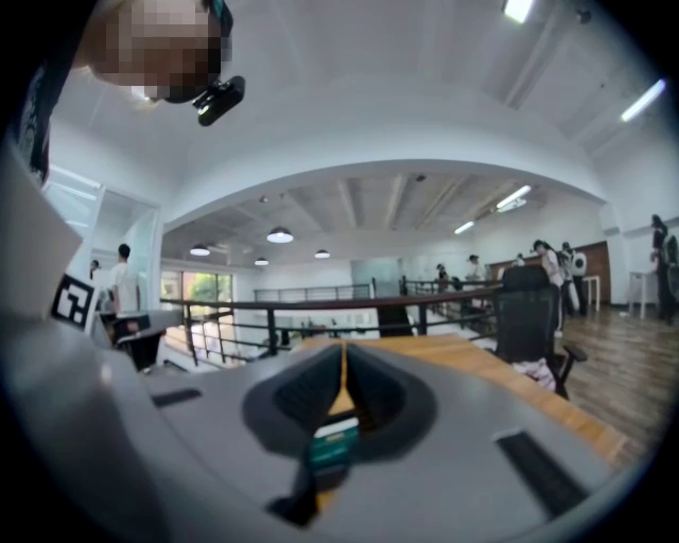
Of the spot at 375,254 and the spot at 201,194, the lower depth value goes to the spot at 201,194.
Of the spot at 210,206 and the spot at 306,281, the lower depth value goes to the spot at 210,206.
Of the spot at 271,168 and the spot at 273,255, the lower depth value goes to the spot at 271,168.
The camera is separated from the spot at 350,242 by 6.23 m.
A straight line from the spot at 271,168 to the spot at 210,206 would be 0.95 m long.
